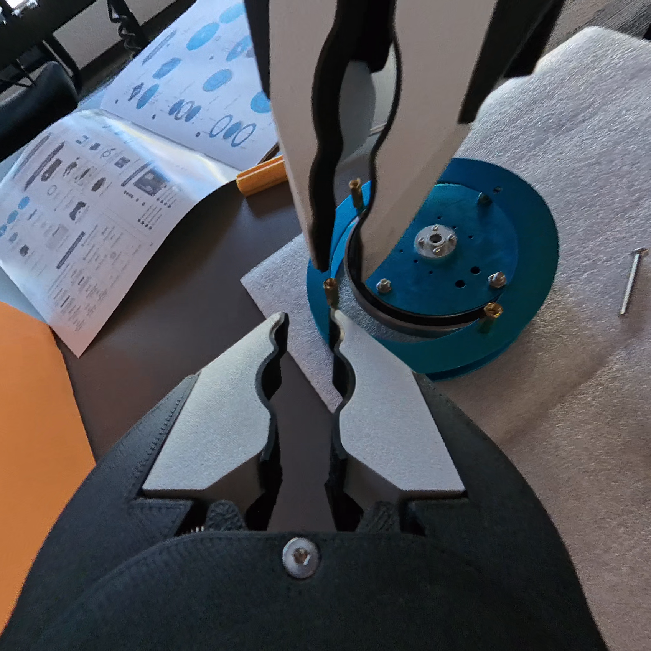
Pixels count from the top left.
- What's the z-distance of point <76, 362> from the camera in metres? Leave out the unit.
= 0.227
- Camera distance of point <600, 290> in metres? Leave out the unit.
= 0.159
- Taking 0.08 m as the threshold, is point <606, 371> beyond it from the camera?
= yes
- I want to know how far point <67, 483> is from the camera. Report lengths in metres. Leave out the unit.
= 0.156
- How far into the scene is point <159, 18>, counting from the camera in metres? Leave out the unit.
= 2.319
